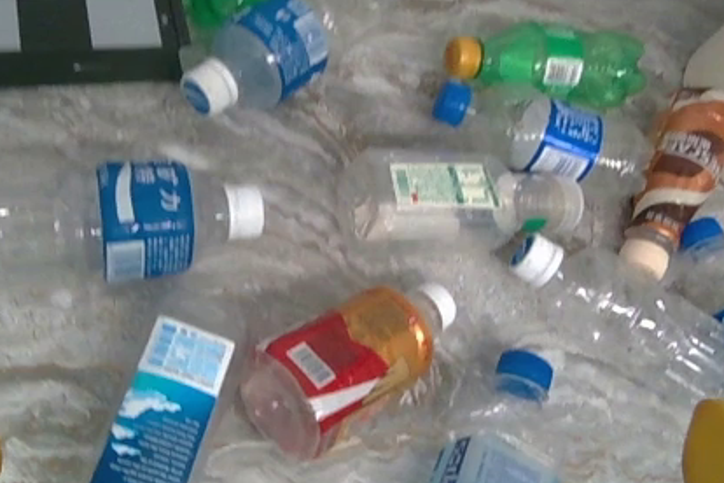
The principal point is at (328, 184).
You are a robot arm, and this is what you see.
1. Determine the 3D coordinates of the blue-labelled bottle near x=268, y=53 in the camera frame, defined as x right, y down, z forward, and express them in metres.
-0.037, -0.080, 0.420
